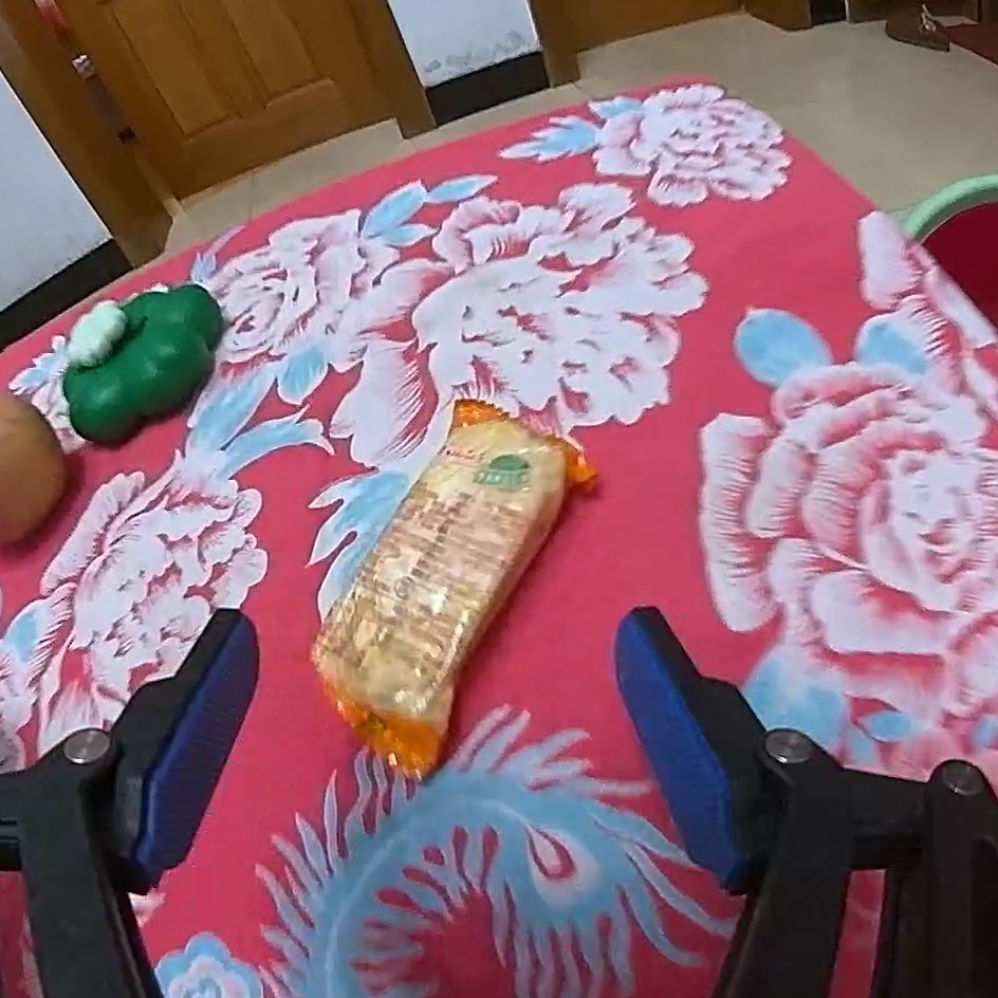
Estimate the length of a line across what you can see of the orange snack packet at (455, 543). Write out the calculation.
True size ~ 9.7 cm
Opposite edges: (354, 730), (521, 424)
Size in the image = sqrt((521 - 354)**2 + (730 - 424)**2) = 349 px
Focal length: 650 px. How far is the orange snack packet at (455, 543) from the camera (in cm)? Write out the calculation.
Depth = focal length * true size / size in the image = 650 * 9.7 / 349 = 18.1 cm
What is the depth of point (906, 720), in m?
0.118
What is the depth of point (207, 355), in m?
0.291
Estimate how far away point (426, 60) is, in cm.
152.6
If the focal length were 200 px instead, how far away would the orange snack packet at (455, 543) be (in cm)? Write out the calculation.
Depth = focal length * true size / size in the image = 200 * 9.7 / 349 = 5.6 cm
